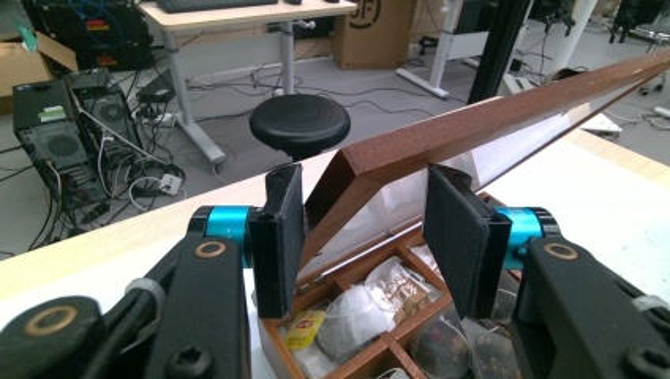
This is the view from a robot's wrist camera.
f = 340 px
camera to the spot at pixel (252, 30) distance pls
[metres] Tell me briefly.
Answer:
Estimated at 1.80 metres.
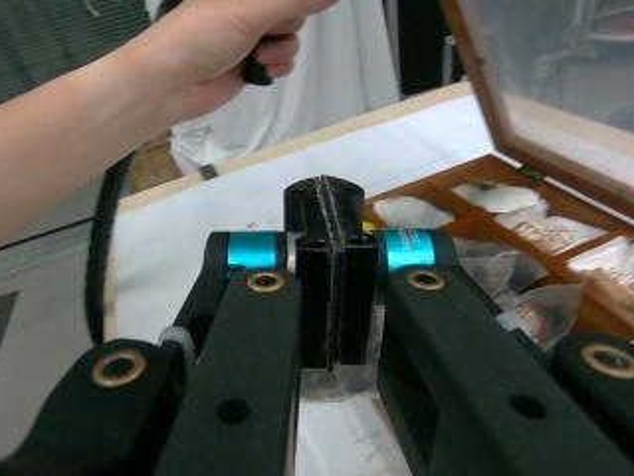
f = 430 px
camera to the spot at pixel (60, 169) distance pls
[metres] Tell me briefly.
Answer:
Estimated at 0.26 metres.
